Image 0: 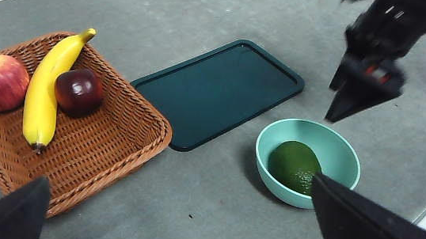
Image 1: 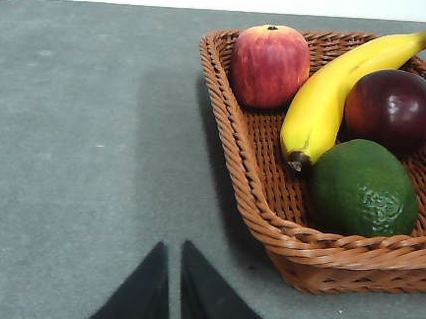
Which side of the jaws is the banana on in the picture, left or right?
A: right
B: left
A: right
